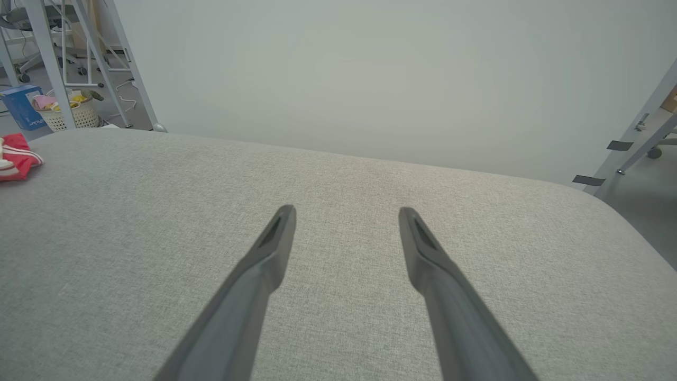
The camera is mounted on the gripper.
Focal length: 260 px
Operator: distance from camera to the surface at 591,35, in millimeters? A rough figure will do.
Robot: 393 millimetres from the camera.
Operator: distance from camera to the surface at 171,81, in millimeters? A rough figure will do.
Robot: 652 millimetres from the camera.
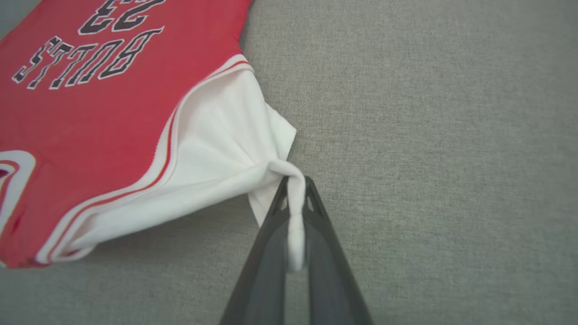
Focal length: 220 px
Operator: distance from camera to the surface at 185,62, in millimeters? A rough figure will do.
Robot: 169 millimetres from the camera.
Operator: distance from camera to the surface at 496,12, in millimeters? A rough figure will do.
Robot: 172 millimetres from the camera.
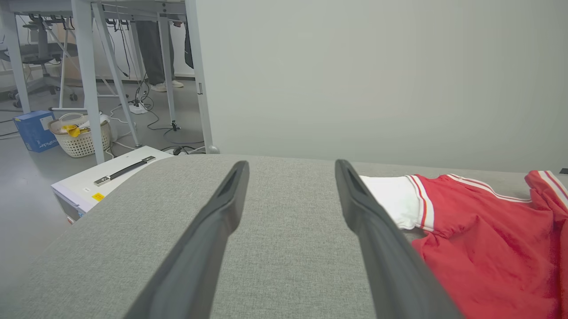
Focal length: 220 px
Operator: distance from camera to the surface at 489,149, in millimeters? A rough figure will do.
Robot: 582 millimetres from the camera.
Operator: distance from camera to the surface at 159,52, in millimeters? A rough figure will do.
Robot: 1981 millimetres from the camera.
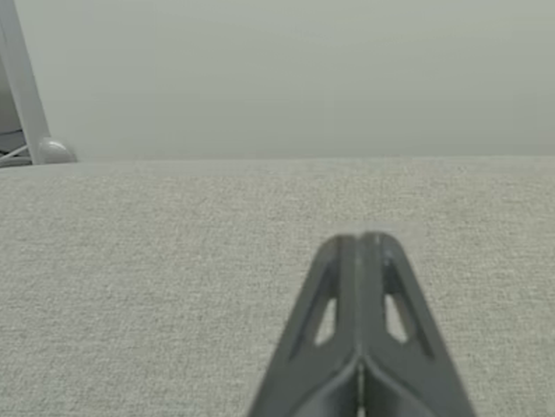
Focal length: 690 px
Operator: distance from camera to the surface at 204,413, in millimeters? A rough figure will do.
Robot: 262 millimetres from the camera.
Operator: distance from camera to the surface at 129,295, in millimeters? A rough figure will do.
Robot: 324 millimetres from the camera.
